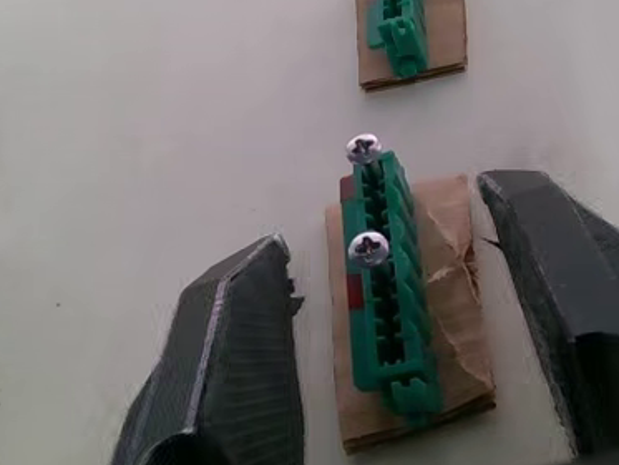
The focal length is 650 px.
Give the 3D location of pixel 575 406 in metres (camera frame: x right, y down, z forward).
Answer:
(0.027, 0.018, 0.066)

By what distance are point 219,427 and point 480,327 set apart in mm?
48

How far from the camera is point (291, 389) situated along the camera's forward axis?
9.1cm

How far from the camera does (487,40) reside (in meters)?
0.139

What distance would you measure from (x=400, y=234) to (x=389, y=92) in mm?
62

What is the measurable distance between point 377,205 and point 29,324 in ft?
0.311

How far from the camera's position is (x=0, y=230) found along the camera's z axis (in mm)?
172

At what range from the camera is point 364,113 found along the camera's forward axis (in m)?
0.143

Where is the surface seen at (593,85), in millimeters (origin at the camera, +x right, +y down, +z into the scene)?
(54, -28, 120)

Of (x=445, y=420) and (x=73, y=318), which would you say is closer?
(x=445, y=420)

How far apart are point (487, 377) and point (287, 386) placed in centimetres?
3.1

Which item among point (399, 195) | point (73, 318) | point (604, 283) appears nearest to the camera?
point (604, 283)

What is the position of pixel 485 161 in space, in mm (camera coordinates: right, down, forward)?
(34, -14, 123)

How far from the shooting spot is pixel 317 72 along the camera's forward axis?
0.508 feet

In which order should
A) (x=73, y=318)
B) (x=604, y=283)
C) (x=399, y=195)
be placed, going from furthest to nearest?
(x=73, y=318)
(x=399, y=195)
(x=604, y=283)

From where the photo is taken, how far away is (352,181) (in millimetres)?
98

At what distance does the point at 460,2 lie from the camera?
14.4 centimetres

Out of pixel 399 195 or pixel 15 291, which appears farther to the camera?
pixel 15 291

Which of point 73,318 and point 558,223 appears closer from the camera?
point 558,223

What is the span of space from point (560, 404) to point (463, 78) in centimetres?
8.4

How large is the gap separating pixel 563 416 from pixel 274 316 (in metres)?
0.041

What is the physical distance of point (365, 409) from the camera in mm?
104

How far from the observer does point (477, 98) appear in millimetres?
132
